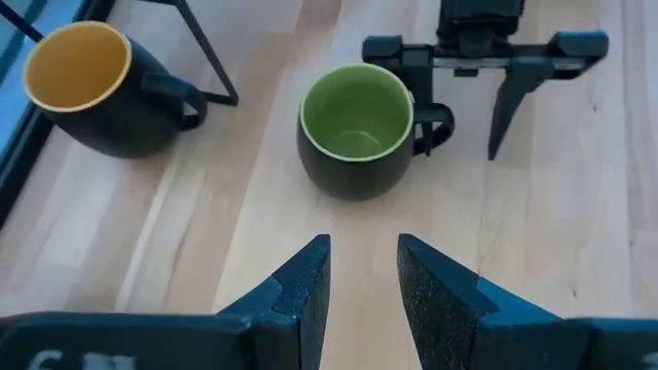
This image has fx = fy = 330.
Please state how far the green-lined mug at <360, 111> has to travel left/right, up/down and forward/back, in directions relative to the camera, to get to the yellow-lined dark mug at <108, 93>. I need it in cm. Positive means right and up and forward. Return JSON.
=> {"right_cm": -20.0, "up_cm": 0.5, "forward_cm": -4.4}
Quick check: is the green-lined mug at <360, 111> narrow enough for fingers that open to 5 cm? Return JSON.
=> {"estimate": false}
